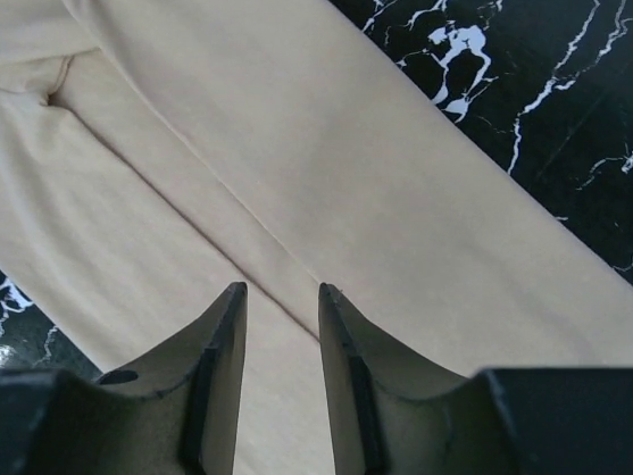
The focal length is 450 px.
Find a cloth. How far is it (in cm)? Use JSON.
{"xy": [151, 131], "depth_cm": 24.0}
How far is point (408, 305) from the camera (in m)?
0.22
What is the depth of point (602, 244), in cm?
20.4
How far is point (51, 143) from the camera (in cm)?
25.2
